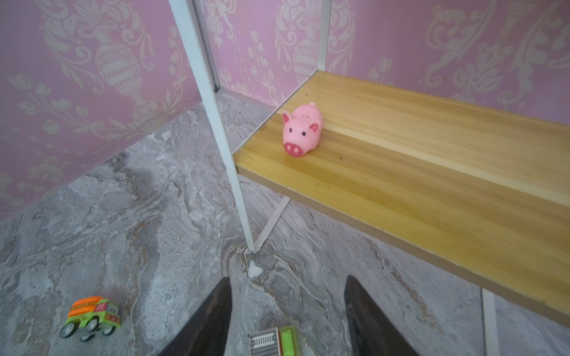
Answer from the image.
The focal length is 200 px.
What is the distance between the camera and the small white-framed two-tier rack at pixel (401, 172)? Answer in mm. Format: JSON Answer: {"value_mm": 159}
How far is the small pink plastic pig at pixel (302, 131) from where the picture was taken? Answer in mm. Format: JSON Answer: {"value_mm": 158}
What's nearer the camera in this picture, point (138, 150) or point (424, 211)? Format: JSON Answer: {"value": "point (424, 211)"}
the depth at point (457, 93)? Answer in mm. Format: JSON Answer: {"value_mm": 325}
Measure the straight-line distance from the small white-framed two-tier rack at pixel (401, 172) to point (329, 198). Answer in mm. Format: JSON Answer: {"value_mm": 64}
